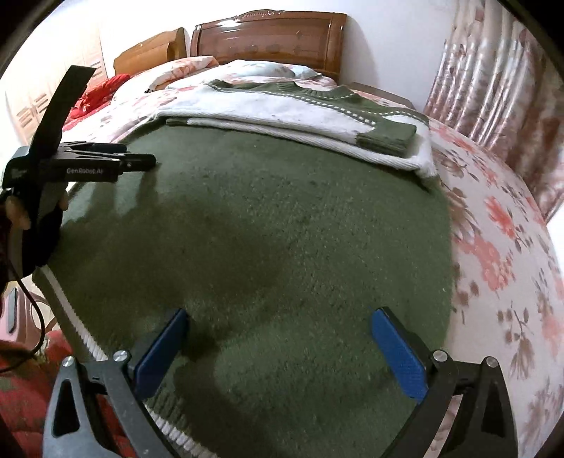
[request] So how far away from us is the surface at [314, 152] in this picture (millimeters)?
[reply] Approximately 200 millimeters.
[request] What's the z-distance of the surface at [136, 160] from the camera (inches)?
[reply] Approximately 6.5 inches.
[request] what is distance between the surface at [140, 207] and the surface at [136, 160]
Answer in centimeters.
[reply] Approximately 5.2 centimeters.
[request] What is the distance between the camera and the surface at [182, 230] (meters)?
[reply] Approximately 0.145 meters.
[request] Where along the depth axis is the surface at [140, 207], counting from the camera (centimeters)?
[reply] Approximately 15.9 centimeters.
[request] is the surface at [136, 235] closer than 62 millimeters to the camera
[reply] No.
